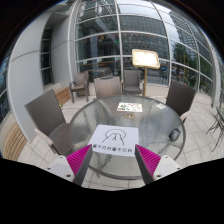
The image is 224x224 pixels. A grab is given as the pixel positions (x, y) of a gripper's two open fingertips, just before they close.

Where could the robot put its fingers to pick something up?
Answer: [[170, 131], [179, 138]]

